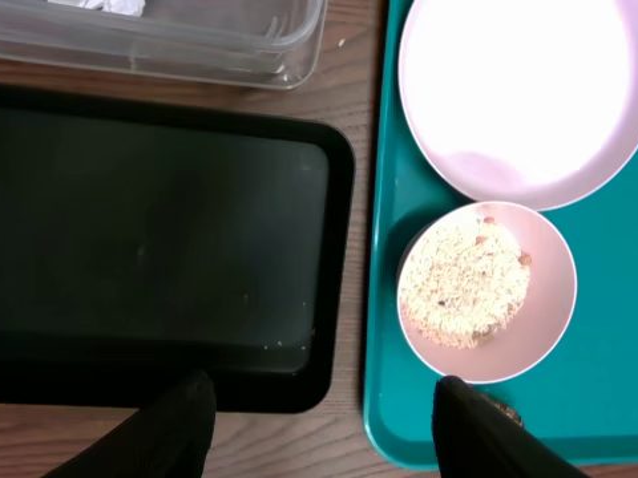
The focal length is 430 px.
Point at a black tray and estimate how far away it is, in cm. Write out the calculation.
Location: (128, 226)
Edges: (116, 405), (127, 101)
Apparent size = sqrt((127 - 116)^2 + (405 - 101)^2) = 304 px
True size ≈ 20.0 cm
Depth = focal length * true size / apparent size = 430 * 20.0 / 304 = 28.3 cm
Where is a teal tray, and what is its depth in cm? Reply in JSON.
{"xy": [597, 402], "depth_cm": 35.1}
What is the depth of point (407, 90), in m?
0.28
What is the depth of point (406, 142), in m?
0.30
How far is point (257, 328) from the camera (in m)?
0.31
